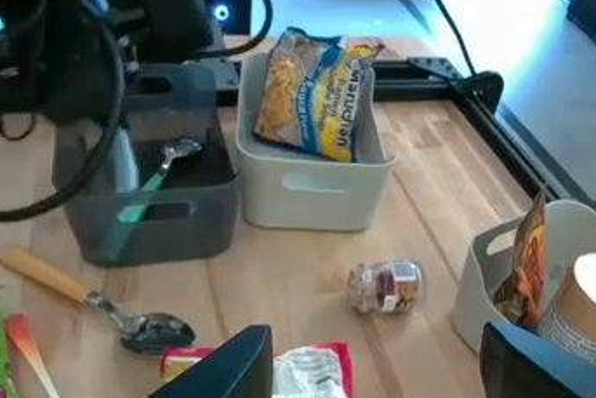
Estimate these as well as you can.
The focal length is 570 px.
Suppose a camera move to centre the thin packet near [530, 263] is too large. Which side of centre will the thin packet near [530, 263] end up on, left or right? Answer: Left
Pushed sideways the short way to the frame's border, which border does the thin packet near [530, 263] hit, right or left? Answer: Right
